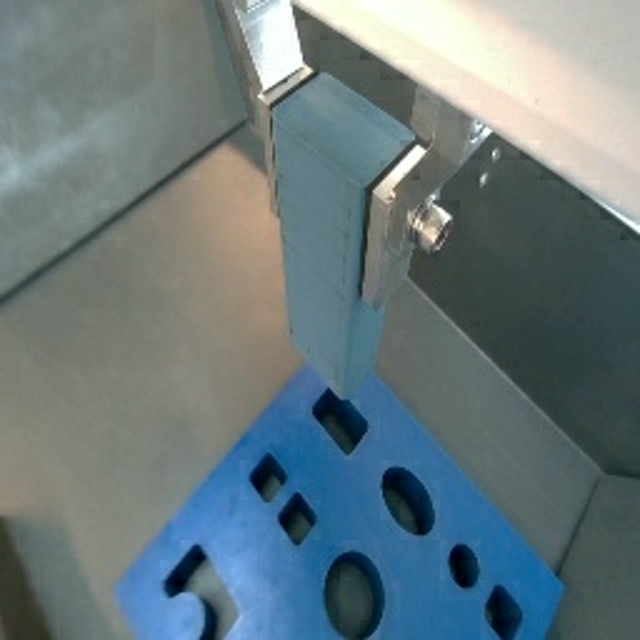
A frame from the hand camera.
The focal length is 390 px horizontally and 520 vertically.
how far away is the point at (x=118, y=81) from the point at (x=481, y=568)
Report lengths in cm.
53.5 centimetres
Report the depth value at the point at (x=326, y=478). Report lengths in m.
0.307 metres
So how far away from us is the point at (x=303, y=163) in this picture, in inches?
4.8 inches
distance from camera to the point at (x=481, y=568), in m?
0.283 metres
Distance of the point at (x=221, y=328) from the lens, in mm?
416 millimetres
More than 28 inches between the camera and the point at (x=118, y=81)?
no
